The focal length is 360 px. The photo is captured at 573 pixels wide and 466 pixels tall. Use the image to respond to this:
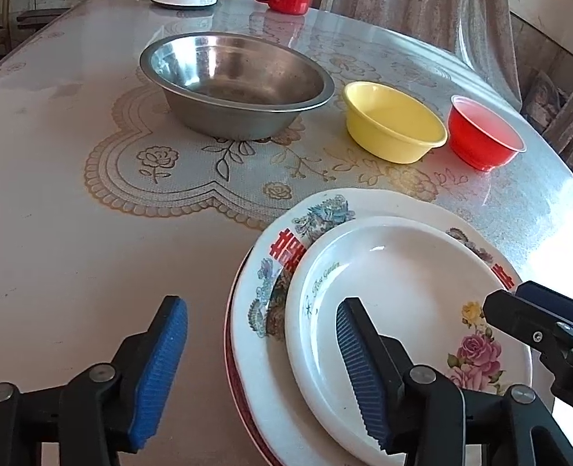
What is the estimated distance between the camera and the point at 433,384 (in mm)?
75

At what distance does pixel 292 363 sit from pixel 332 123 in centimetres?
28.2

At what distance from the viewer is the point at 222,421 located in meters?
0.151

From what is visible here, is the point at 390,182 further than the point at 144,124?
Yes

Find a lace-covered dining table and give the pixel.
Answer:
[31, 211]

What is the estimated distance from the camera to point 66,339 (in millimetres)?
152

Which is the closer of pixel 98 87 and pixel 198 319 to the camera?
pixel 198 319

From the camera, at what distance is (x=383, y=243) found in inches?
8.44

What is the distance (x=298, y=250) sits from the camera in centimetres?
18.6

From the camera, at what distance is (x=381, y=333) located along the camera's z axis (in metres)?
0.195

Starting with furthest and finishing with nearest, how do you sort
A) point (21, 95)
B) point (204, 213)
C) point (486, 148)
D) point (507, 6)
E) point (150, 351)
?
point (507, 6) > point (486, 148) > point (21, 95) > point (204, 213) > point (150, 351)

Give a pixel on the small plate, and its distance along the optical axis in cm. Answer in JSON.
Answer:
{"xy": [413, 298], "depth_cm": 21.2}

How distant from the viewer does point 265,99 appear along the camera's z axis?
35.0cm

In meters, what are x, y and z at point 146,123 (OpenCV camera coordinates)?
(-0.123, -0.096, 0.286)

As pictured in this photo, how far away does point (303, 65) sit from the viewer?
1.094 feet

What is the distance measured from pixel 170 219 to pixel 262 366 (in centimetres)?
12.5

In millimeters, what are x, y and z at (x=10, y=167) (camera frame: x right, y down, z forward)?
(-213, -48, 211)

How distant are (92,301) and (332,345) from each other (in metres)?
0.130

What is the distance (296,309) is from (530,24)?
287.7 centimetres
